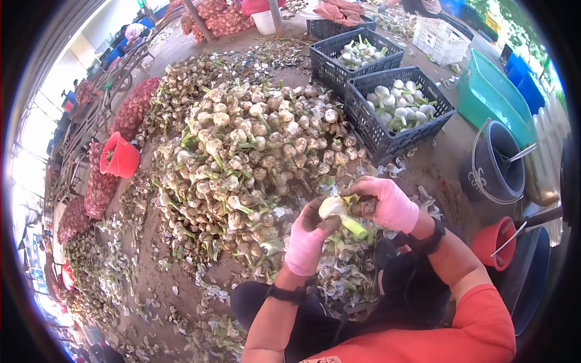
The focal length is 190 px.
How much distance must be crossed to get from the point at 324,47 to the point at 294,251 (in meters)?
0.937

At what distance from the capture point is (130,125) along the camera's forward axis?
93.8 cm

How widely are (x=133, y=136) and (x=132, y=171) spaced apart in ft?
1.251

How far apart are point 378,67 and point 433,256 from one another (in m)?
0.820

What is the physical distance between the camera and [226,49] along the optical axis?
117.5 centimetres

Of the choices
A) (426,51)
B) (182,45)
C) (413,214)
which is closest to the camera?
(413,214)

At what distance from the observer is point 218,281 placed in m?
0.676

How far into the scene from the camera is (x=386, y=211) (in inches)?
10.17

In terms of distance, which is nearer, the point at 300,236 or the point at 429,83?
the point at 300,236

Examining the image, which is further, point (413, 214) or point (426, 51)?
point (426, 51)

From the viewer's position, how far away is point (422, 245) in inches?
9.89

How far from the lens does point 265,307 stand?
27.0 centimetres

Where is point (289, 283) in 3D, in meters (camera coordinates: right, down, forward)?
(-0.005, 0.174, 0.275)

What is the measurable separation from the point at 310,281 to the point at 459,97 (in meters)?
1.370

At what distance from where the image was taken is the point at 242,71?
101.1cm

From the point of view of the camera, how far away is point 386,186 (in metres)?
0.262

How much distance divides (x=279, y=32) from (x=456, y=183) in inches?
57.61

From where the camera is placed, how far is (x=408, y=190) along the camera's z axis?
0.702m

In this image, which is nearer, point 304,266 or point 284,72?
point 304,266

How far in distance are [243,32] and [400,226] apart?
179.5 cm

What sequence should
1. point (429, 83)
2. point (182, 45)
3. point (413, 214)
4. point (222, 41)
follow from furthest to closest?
point (182, 45)
point (222, 41)
point (429, 83)
point (413, 214)

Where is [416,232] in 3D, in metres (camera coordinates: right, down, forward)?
(0.207, 0.089, 0.252)

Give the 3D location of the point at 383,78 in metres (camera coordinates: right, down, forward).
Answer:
(0.388, -0.430, 0.641)
